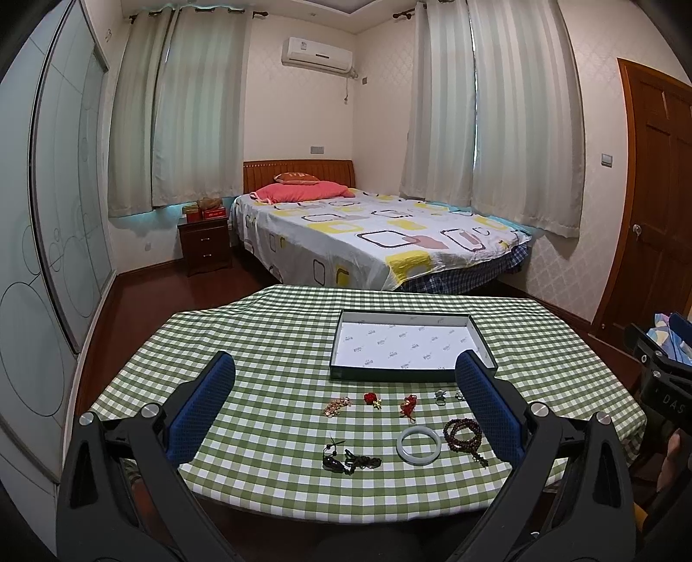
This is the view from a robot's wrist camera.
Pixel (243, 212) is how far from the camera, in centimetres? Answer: 209 cm
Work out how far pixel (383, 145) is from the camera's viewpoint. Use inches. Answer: 104 in
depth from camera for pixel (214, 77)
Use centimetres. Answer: 174 cm
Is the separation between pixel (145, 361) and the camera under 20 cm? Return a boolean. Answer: false
